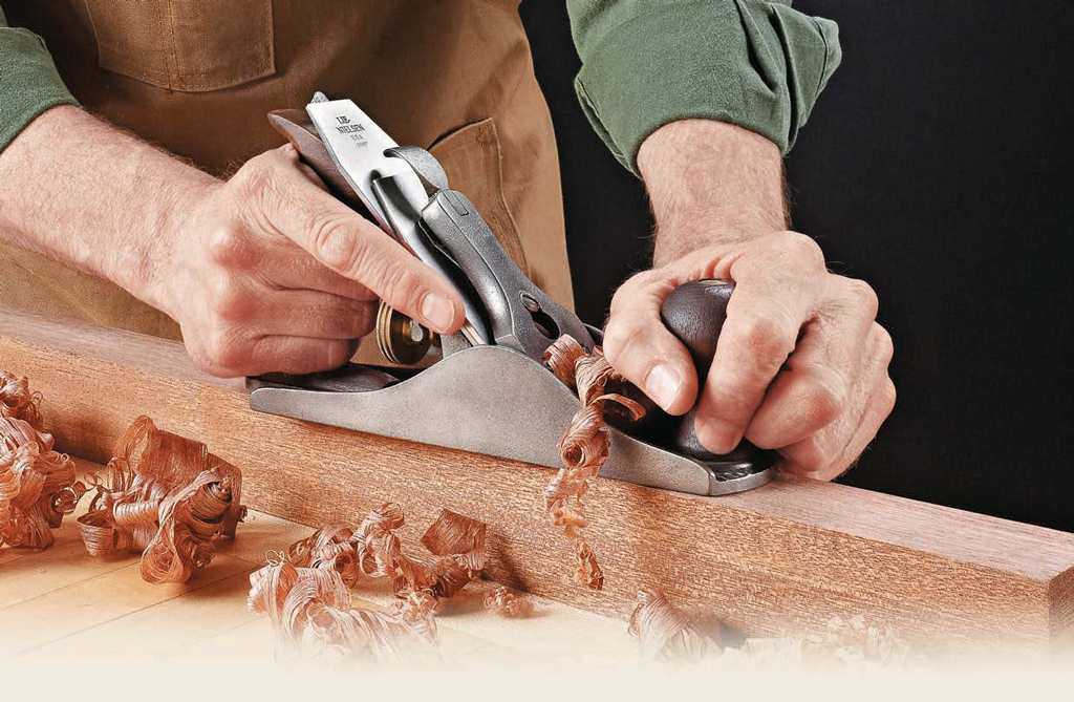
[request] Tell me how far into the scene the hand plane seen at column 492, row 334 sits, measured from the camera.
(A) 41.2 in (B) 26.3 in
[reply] B
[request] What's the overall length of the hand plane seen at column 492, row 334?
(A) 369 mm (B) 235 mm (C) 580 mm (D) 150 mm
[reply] B
